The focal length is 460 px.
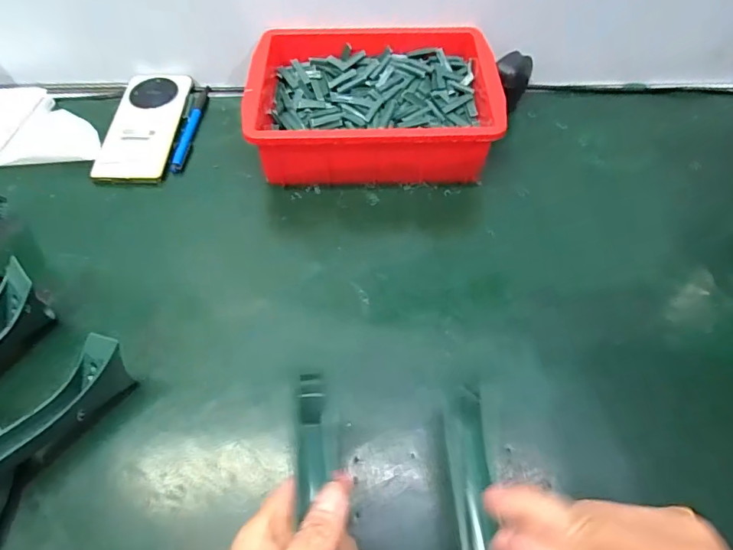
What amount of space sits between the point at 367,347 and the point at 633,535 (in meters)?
0.220

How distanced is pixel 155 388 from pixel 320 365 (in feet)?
0.423

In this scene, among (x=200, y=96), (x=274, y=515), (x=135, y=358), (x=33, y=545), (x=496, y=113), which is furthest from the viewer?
(x=200, y=96)

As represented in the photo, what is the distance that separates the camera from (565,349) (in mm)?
374

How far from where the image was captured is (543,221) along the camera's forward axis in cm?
44.7

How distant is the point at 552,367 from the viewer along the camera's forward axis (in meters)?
0.368

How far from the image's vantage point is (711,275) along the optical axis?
0.420 m

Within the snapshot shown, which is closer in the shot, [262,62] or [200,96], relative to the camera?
[262,62]

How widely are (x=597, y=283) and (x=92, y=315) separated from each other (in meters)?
0.443

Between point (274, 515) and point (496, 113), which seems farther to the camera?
point (496, 113)

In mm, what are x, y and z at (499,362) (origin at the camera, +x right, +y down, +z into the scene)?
(106, 70, 372)

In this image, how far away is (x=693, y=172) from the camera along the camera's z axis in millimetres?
494

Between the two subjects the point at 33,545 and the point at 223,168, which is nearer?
the point at 33,545

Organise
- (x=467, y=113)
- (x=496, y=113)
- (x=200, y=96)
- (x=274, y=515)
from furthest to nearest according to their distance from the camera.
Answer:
1. (x=200, y=96)
2. (x=467, y=113)
3. (x=496, y=113)
4. (x=274, y=515)

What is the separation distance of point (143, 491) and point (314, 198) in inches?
11.51

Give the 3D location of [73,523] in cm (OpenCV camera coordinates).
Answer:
(-19.8, 16.7, 31.3)

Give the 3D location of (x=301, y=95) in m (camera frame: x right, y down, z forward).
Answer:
(-0.073, -0.202, 0.523)

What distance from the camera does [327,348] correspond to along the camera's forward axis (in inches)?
15.03

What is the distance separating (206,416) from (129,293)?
0.471ft

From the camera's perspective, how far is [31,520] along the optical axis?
1.031 feet

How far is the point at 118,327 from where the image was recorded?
39.4cm

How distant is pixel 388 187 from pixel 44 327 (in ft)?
1.086

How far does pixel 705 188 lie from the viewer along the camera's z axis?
47.9 cm
